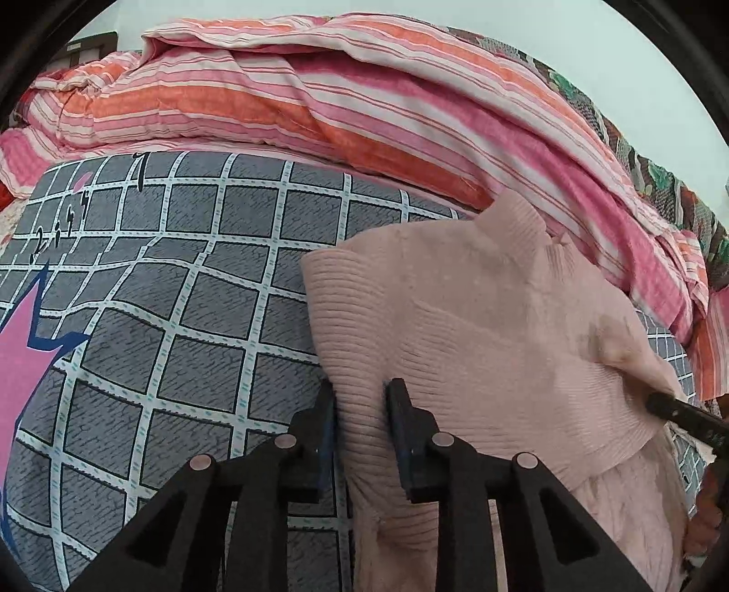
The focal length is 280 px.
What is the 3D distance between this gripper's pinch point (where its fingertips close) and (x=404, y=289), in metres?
0.058

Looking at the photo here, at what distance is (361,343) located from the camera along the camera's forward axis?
0.119 metres

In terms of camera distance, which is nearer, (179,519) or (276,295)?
(179,519)

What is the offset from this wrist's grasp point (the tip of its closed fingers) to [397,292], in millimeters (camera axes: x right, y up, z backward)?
(19, 47, -13)

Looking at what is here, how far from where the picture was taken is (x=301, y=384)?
12.1 centimetres

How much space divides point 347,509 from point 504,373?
114 mm

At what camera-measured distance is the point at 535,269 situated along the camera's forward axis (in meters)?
0.190

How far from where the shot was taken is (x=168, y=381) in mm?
99

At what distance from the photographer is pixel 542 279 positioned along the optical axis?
0.634 ft

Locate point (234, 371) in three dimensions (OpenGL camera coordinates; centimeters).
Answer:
(-5.6, -2.4, -11.4)

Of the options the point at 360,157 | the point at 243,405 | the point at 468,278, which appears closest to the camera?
the point at 243,405

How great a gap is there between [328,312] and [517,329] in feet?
0.435

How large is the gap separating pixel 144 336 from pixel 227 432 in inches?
2.47

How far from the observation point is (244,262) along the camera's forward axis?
150mm

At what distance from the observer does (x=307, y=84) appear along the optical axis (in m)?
0.188

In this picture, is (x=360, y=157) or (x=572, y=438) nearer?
(x=572, y=438)

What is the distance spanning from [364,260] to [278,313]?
5.1cm

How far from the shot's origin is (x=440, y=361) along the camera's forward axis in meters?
0.137

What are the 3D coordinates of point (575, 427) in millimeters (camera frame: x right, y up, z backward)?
(137, -71, -129)

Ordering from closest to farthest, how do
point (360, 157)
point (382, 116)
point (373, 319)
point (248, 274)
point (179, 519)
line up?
point (179, 519), point (373, 319), point (248, 274), point (382, 116), point (360, 157)

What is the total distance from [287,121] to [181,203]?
0.133 meters

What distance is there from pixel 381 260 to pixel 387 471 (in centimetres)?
10.6

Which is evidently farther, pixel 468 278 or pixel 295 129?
pixel 295 129

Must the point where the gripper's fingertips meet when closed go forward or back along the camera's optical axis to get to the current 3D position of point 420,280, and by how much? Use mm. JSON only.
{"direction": "forward", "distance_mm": 29}

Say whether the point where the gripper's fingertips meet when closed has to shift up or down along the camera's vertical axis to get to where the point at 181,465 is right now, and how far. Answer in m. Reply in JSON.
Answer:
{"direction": "down", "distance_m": 0.022}

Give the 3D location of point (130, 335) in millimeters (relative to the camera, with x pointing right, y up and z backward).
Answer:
(-111, -9, -101)

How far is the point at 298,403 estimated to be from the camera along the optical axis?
11.4cm
